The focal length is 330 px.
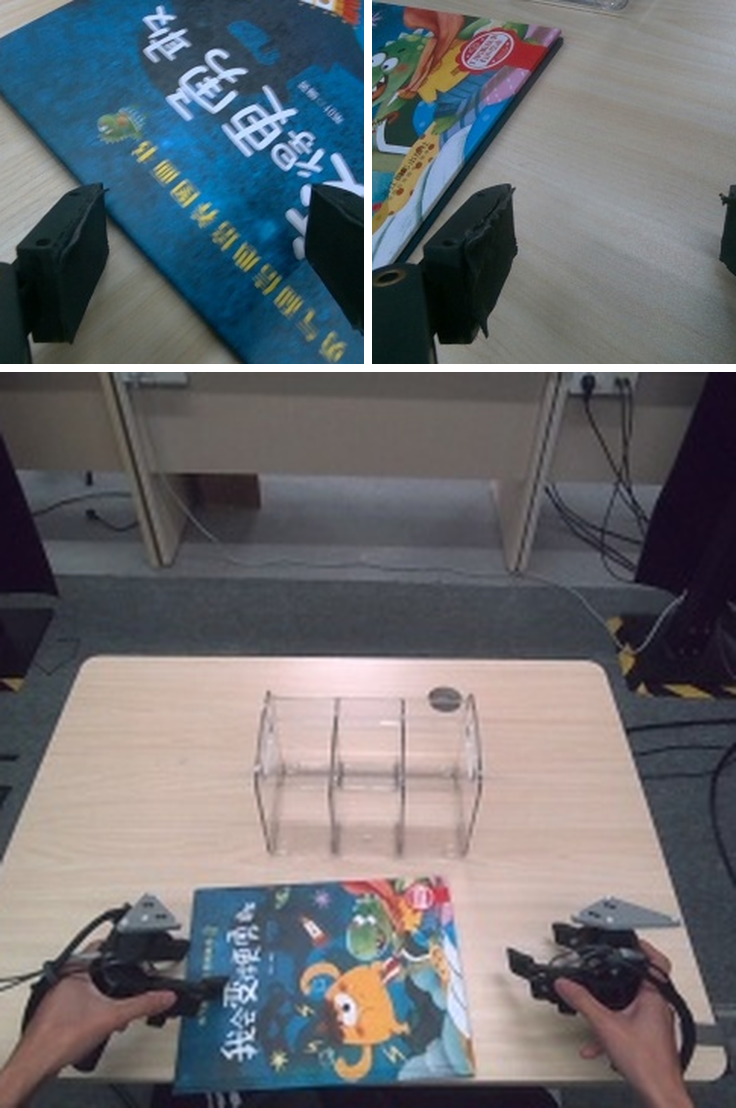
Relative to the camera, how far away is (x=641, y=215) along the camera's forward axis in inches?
4.95

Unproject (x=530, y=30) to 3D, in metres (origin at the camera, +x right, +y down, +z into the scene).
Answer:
(-0.014, -0.092, 0.204)

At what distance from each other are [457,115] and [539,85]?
47 millimetres

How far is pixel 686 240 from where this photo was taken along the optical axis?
11.6 centimetres

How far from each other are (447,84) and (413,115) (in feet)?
0.088

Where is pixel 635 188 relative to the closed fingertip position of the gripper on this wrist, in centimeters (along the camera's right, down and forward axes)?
(1.3, -0.4, 2.2)

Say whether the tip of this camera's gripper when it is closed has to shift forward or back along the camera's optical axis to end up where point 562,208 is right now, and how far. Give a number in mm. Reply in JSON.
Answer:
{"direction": "forward", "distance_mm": 27}

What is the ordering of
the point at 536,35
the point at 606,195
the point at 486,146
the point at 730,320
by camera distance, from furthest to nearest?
the point at 536,35
the point at 486,146
the point at 606,195
the point at 730,320

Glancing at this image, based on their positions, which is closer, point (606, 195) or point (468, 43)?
point (606, 195)

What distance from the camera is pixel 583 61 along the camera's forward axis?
0.590ft

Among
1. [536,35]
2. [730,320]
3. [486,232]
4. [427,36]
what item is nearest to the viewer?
[486,232]

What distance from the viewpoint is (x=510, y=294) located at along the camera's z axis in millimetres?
125

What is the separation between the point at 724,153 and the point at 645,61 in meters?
0.068

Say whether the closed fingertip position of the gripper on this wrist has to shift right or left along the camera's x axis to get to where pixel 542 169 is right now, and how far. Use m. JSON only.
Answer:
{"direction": "left", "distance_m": 0.025}

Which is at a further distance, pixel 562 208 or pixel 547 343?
pixel 562 208

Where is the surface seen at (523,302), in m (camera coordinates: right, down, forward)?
(-0.011, 0.044, 0.122)

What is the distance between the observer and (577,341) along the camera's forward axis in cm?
11.0

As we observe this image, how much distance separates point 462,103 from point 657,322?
147 millimetres

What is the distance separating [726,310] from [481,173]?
0.116 meters

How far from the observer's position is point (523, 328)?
0.118 metres

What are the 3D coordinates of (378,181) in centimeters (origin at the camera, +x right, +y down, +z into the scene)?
(-8.7, 0.0, 17.5)

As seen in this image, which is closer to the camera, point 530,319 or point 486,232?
point 486,232

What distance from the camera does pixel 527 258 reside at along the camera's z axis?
131 mm

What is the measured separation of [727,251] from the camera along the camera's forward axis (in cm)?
9.0

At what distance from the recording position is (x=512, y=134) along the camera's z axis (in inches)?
6.56

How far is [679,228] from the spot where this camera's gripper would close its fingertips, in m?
0.029
